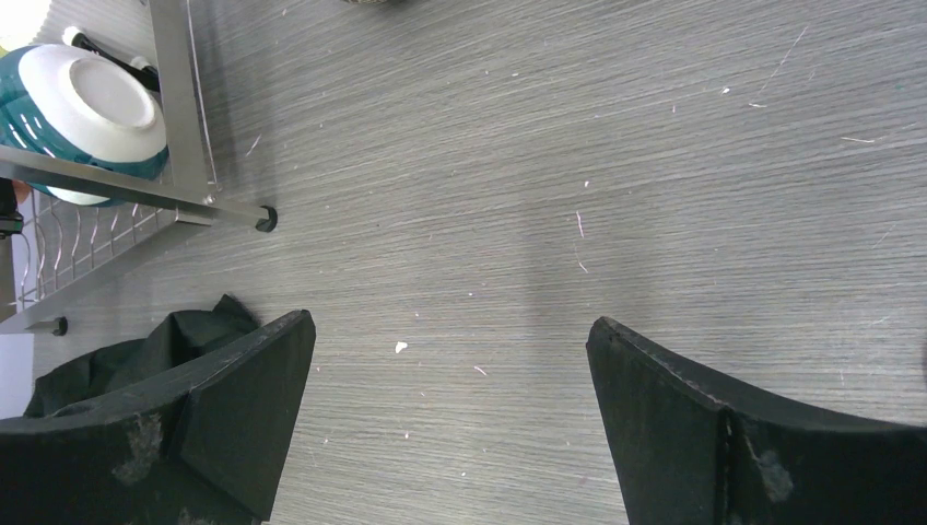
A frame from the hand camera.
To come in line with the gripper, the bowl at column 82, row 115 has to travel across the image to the right.
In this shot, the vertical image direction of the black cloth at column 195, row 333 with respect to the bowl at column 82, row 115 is down.
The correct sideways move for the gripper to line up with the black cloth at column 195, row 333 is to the left.
